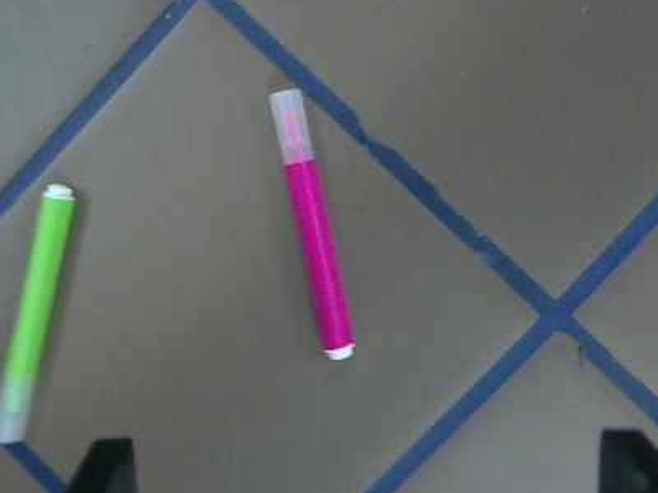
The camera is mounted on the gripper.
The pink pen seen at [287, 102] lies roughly 22.8 cm from the fingertips.
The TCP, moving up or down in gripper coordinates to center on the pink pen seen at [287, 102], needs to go 7.4 cm up.
